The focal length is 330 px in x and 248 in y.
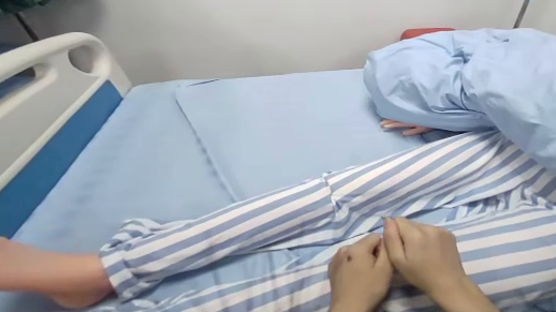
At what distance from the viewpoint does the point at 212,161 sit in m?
0.80

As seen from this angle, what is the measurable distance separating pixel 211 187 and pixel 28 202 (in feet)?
0.95

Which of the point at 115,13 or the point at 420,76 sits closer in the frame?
the point at 420,76

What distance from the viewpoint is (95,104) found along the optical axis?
94.3 cm

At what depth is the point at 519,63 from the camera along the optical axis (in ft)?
1.51

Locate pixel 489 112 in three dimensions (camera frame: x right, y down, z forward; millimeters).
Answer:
(362, -90, 510)

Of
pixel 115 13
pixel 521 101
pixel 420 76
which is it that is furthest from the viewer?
pixel 115 13

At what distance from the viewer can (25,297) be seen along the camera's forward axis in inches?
25.25

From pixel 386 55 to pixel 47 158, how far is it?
0.73 m

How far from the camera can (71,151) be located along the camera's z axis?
2.841ft

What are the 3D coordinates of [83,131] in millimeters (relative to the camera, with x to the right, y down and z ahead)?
(-415, -91, 901)

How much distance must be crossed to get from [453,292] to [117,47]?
1588 mm

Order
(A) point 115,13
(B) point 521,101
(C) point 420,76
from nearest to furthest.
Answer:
1. (B) point 521,101
2. (C) point 420,76
3. (A) point 115,13

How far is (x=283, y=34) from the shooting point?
1.32 m

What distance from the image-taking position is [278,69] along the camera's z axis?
1.43m

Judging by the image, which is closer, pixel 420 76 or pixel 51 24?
pixel 420 76

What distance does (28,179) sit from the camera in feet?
2.51

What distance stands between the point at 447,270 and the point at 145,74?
151.8cm

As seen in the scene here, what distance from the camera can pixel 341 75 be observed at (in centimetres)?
102.6

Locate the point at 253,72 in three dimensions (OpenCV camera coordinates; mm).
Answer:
(-109, -471, 1458)

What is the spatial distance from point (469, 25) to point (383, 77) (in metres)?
0.98

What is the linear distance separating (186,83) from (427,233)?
0.90 m
